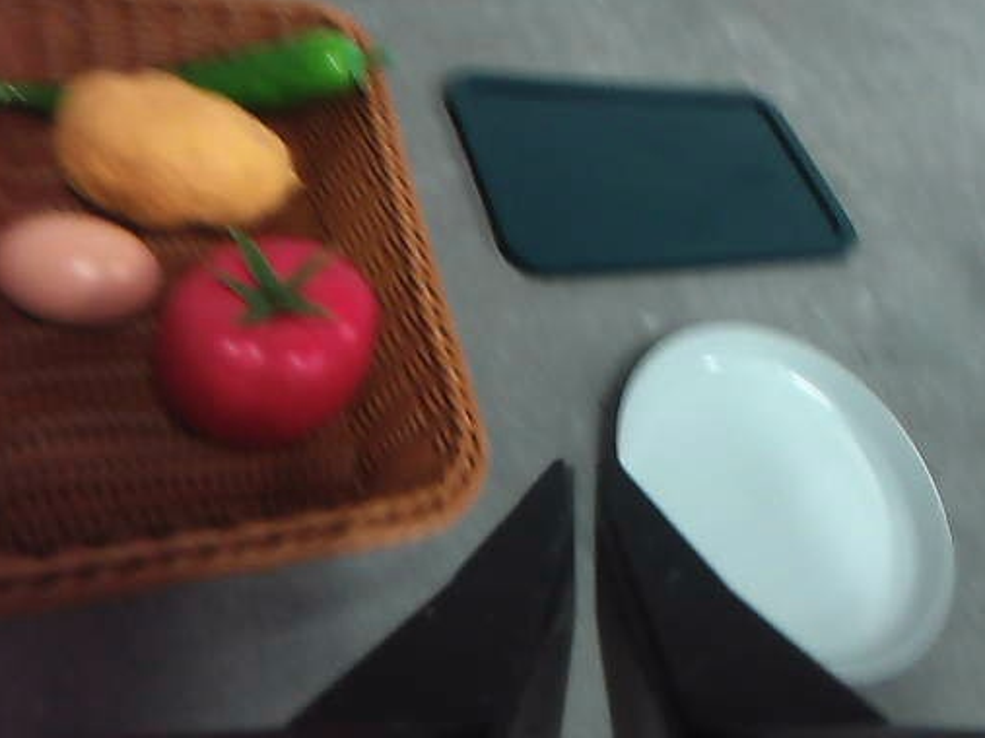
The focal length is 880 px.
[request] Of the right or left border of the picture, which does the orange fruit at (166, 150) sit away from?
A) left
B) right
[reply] B
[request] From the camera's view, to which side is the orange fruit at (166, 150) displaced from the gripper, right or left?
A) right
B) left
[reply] B
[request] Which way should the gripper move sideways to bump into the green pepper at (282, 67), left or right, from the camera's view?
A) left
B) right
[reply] A
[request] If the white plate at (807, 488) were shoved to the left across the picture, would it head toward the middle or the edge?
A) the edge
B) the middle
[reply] B
